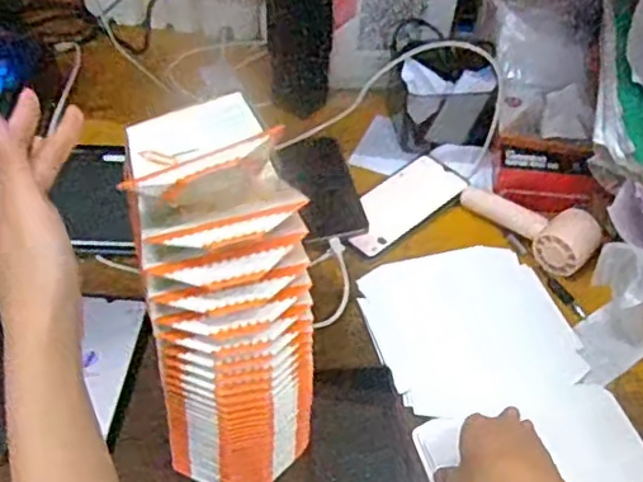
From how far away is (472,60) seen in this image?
825 mm

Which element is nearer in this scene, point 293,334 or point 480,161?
point 293,334

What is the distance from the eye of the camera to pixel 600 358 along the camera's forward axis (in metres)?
0.665

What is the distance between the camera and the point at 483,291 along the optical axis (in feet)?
2.387

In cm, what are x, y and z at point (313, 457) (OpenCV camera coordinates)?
(-0.6, 18.1, 60.6)

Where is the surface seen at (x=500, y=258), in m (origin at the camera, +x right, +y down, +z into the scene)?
(0.184, 0.018, 0.753)

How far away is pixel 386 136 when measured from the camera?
892 mm

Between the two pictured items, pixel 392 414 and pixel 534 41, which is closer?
pixel 392 414

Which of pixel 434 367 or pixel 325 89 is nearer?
pixel 434 367

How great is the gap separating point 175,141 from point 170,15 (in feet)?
1.740

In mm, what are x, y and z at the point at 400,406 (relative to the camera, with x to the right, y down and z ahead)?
(68, 143, 624)

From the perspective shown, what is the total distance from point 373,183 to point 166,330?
0.417 metres

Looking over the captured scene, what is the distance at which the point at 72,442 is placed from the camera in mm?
374

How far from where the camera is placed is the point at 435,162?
0.843 meters

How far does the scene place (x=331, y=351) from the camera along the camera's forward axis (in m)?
0.673

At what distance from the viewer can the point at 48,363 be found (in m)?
0.374

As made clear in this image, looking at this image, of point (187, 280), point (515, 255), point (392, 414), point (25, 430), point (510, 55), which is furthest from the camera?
point (510, 55)

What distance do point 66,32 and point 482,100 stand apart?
22.10 inches

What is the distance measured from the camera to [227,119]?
58.1 centimetres

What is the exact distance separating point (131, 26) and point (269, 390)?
27.51 inches

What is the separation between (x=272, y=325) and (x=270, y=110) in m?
0.512

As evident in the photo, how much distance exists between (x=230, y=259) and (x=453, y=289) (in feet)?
1.097

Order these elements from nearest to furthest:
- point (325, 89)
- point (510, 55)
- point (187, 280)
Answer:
point (187, 280), point (510, 55), point (325, 89)
